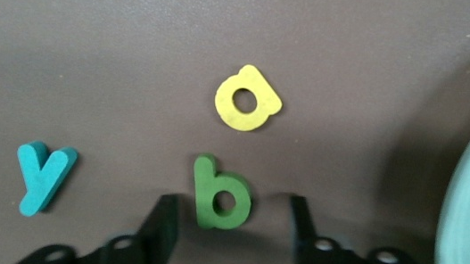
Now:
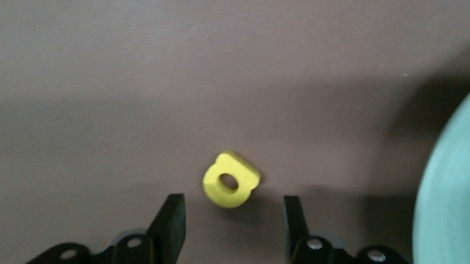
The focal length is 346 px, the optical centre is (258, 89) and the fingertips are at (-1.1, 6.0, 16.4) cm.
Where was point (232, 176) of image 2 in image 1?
[252, 93]
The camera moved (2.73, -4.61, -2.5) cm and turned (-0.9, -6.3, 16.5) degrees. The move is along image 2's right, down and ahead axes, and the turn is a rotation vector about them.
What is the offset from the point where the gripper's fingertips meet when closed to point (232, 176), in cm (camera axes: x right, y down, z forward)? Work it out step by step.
Same point in image 1: (252, 93)
Lens distortion: small
Without the rotation = (252, 93) rotated by (0.9, 6.3, -16.5) degrees = (290, 84)
Shift in y = 84 - 176 = -92 px
Pixels from centre = 84 - 89 = -5 px
Depth = (focal length * move down - pixels from centre * move ahead) / shift = (346 * (-4.61) - (-5) * (-2.5)) / (-92) = (-1595.06 - 12.5) / (-92) = -1607.56 / (-92) = 17.5 cm
Right of the camera = (x - centre x) * depth / focal length = (232 - 258) * 17.5 / 346 = -1.3 cm
Down from the camera = (y - centre y) * depth / focal length = (176 - 89) * 17.5 / 346 = 4.4 cm
From the fingertips = (right, down, depth) - fingertips = (-1.3, 4.4, 17.5) - (-1.1, 6.0, 16.4) = (-0.2, -1.6, 1.1) cm
Would closing now pinch that exact spot? maybe
